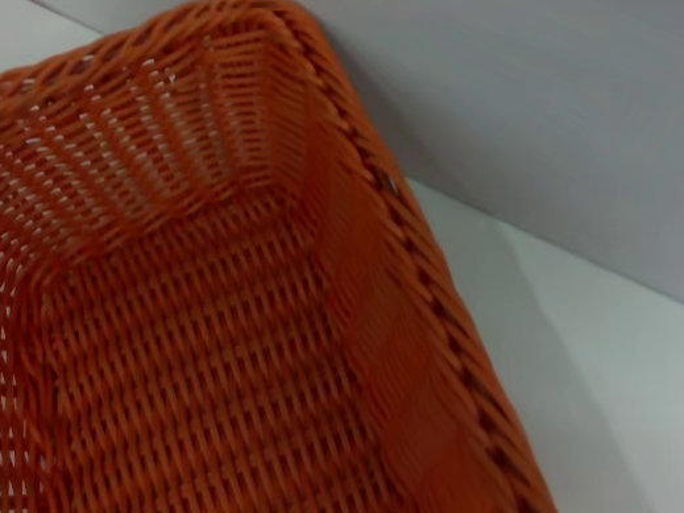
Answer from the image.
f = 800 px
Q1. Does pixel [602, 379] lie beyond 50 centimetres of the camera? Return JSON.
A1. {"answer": false}

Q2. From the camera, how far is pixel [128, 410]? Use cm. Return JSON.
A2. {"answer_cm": 33.1}

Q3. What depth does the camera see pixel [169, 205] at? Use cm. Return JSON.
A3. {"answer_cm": 36.0}

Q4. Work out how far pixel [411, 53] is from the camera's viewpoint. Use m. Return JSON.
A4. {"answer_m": 0.275}

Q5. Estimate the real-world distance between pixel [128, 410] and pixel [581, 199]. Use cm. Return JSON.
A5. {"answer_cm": 19.8}

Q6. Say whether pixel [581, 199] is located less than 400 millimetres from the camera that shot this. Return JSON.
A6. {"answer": true}

